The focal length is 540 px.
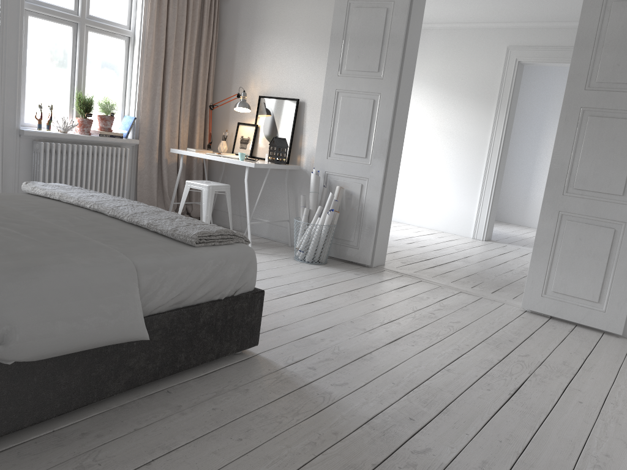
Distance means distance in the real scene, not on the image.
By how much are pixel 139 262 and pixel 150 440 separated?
62 centimetres

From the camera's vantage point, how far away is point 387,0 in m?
4.45

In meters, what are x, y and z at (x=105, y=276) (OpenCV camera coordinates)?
(-0.71, 0.15, 1.86)

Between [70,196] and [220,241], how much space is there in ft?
3.08

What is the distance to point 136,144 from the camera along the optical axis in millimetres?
5224

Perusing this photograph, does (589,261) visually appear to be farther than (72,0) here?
No

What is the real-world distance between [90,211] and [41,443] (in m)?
1.24

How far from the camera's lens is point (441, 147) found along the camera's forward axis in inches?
296

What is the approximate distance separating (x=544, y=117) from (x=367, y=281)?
21.6 feet

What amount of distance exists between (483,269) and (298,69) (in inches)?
104

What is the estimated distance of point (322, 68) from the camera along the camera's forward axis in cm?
496

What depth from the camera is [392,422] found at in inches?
83.8

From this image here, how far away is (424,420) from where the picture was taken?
7.16ft

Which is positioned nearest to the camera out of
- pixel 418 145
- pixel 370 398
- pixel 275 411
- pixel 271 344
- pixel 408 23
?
pixel 275 411

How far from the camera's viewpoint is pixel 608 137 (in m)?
3.60

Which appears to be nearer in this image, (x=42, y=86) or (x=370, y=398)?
(x=370, y=398)

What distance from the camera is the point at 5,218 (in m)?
2.05

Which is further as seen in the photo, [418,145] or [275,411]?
[418,145]

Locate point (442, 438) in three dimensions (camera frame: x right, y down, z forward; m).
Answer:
(0.49, 0.78, 2.06)

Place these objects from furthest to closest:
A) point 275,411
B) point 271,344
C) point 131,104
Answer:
point 131,104
point 271,344
point 275,411

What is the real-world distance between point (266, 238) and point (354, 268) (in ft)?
3.81

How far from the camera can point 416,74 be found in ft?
25.1

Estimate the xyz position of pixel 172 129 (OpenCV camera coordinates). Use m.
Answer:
(-1.40, -1.03, 5.39)
